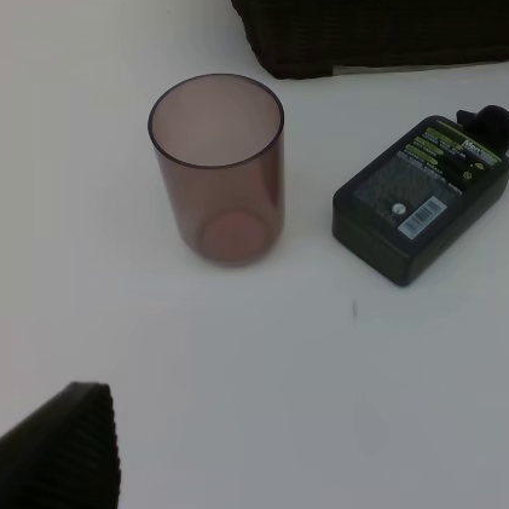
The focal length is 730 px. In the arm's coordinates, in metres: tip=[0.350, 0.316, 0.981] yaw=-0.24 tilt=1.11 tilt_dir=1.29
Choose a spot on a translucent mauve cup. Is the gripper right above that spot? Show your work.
Translucent mauve cup: at (219, 177)
Where the gripper would land: below the picture
Gap right in the picture ≈ -0.043 m
Gap up in the picture ≈ 0.195 m
Picture right, in the arm's axes = (cos(yaw), sin(yaw)) = (cos(-0.24), sin(-0.24)) = (0.971, -0.238)
Picture up, in the arm's axes = (-sin(yaw), cos(yaw)) = (0.238, 0.971)
Move = gap right × picture right + gap up × picture up = -0.043 × (0.971, -0.238) + 0.195 × (0.238, 0.971) = (0.005, 0.200) m
New position = tip + move = (0.350, 0.316) + (0.005, 0.200) = (0.355, 0.516) m
Distance to move = √(0.005² + 0.200²) = 0.200 m
Lined up (within 0.02 m)? 0.200 ≥ 0.02, so no
